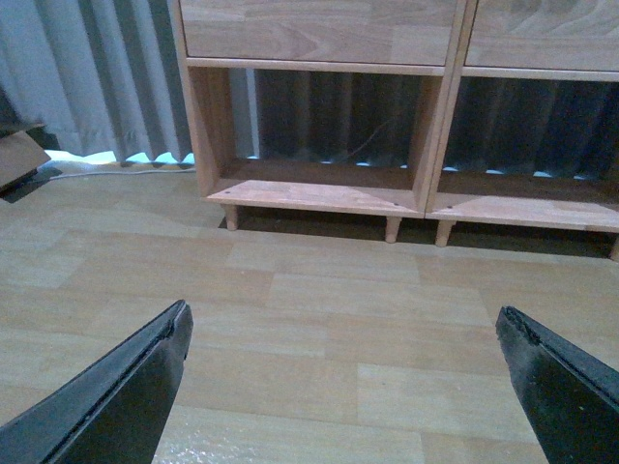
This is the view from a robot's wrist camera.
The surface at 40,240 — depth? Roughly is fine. about 1052 millimetres
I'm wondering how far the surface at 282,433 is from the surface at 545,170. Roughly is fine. about 1145 millimetres
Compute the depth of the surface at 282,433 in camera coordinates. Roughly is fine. about 614 millimetres
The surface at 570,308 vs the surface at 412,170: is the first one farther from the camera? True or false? false
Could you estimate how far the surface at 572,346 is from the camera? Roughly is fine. about 83 millimetres
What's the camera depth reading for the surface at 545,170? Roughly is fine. about 1233 millimetres
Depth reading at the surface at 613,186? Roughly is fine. about 1128 millimetres
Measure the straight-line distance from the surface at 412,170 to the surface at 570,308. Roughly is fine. about 525 millimetres
